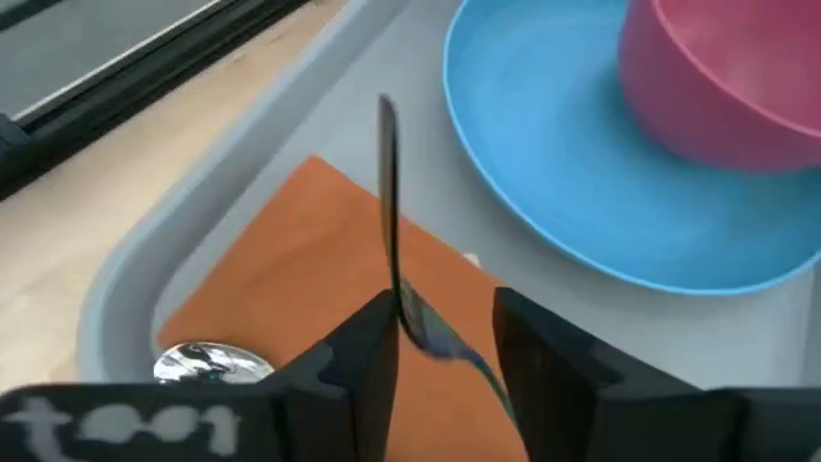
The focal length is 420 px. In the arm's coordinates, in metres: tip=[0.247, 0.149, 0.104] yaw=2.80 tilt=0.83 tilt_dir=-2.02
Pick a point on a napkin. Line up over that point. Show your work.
Napkin: pixel (295, 268)
Where the gripper would land: (409, 372)
Gap right in the image: about -0.062 m
Gap up in the image: about 0.052 m
Image right, in the arm's axes = (cos(yaw), sin(yaw)) = (cos(2.80), sin(2.80)) = (-0.942, 0.335)
Image up, in the arm's axes = (-sin(yaw), cos(yaw)) = (-0.335, -0.942)
Move = gap right * image right + gap up * image up = -0.062 * (-0.942, 0.335) + 0.052 * (-0.335, -0.942) = (0.041, -0.070) m
Goal = tip + move = (0.247, 0.149) + (0.041, -0.070) = (0.288, 0.079) m
Distance to move = sqrt(0.041^2 + (-0.070)^2) = 0.081 m
Already lined up (within 0.02 m)? 0.081 >= 0.02, so no
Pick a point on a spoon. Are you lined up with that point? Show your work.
Spoon: pixel (205, 366)
Where the gripper would land: (409, 372)
Gap right in the image: about -0.098 m
Gap up in the image: about 0.001 m
Image right, in the arm's axes = (cos(yaw), sin(yaw)) = (cos(2.80), sin(2.80)) = (-0.942, 0.335)
Image up, in the arm's axes = (-sin(yaw), cos(yaw)) = (-0.335, -0.942)
Move = gap right * image right + gap up * image up = -0.098 * (-0.942, 0.335) + 0.001 * (-0.335, -0.942) = (0.092, -0.034) m
Goal = tip + move = (0.247, 0.149) + (0.092, -0.034) = (0.339, 0.115) m
Distance to move = sqrt(0.092^2 + (-0.034)^2) = 0.098 m
Lined up (within 0.02 m)? 0.098 >= 0.02, so no
